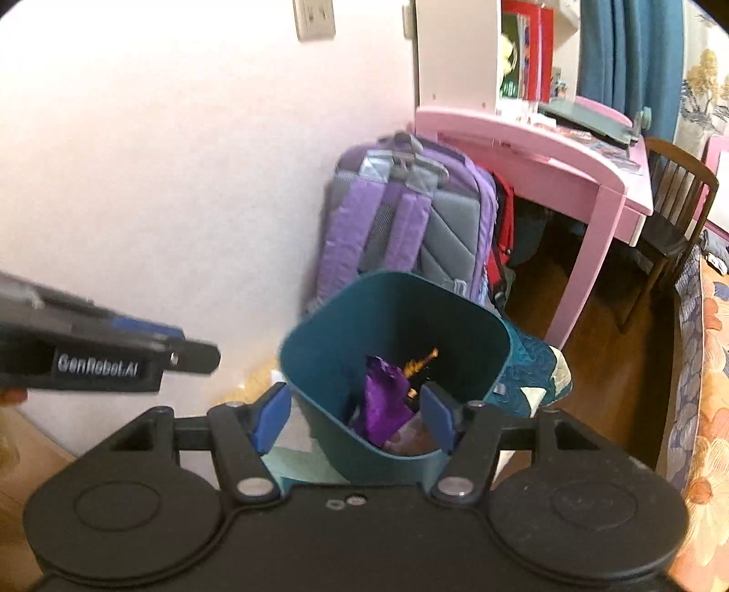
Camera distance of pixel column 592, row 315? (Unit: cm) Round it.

It's about 121 cm away.

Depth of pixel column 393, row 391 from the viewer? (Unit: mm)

Close to 444 mm.

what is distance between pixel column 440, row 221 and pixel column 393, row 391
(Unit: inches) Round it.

Estimated: 10 in.

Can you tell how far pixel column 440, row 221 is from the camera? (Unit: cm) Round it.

Pixel column 440, row 221 sits about 49 cm away.

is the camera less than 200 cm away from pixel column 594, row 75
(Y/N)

Y

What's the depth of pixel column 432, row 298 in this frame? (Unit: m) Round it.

Somewhere near 0.45 m.

